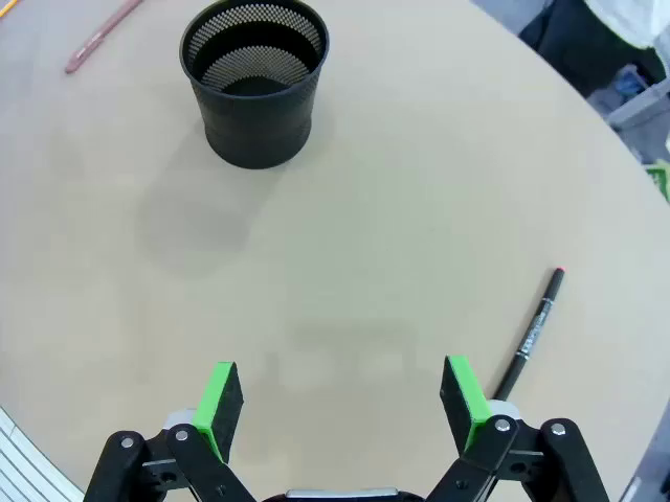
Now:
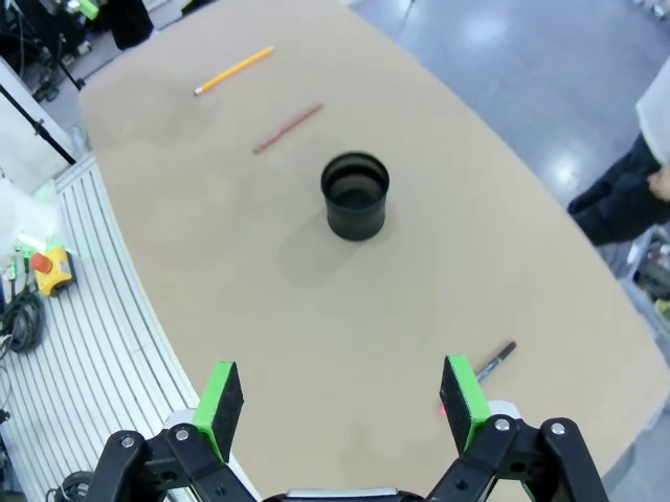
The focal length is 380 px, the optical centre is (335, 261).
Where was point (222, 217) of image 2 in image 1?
[32, 195]
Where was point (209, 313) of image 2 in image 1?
[61, 374]
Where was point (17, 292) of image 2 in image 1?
out of view
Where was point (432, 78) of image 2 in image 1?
out of view
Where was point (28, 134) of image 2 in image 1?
out of view
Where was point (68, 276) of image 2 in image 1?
out of view
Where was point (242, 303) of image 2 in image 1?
[104, 342]
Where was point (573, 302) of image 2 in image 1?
[604, 194]
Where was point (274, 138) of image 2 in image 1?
[95, 41]
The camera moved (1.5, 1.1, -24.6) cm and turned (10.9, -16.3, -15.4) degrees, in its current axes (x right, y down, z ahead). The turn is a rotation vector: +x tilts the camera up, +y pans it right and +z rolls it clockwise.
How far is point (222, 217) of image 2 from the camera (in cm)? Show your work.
Match in image 1: (32, 195)
Lens distortion: too large to triangulate
Depth by eye ≈ 55.5 cm
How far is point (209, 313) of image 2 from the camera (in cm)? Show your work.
Match in image 1: (61, 374)
Lens distortion: too large to triangulate
Depth by eye ≈ 51.0 cm
